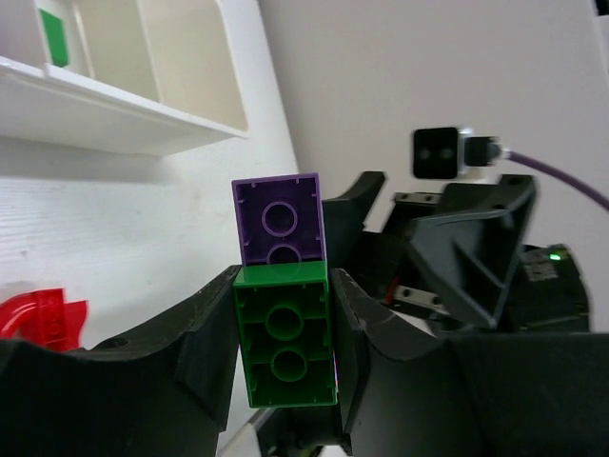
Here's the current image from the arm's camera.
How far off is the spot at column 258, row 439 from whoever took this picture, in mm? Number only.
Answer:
408
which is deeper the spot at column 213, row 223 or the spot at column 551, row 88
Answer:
spot at column 551, row 88
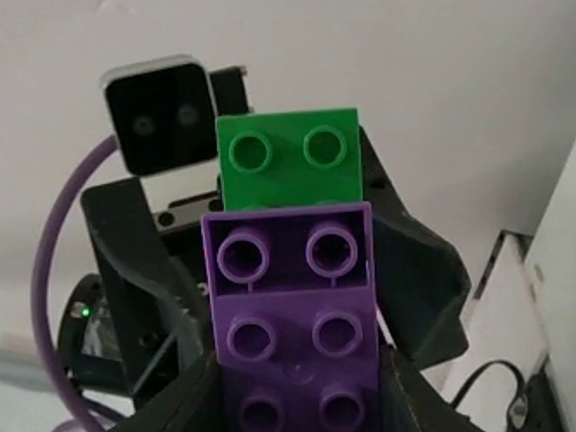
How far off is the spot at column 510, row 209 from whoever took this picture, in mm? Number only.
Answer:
707
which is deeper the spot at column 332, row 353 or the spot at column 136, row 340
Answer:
spot at column 136, row 340
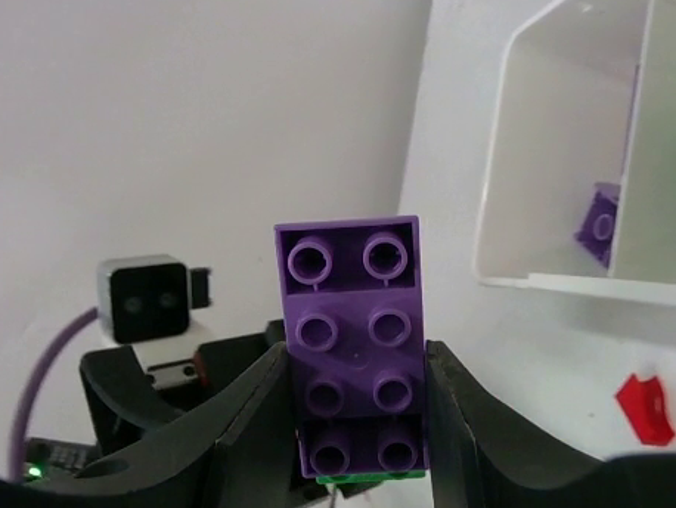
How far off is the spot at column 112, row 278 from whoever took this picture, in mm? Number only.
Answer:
298
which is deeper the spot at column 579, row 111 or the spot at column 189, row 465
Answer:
spot at column 579, row 111
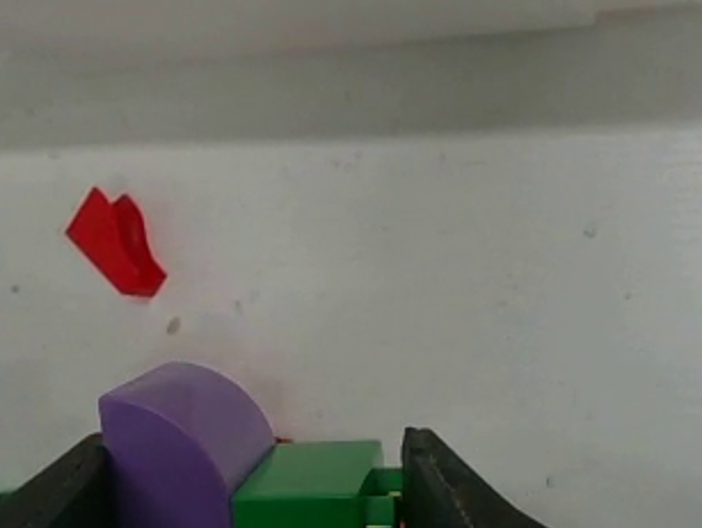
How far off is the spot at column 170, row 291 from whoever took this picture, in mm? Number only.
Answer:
283
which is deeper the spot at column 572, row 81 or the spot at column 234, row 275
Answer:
spot at column 234, row 275
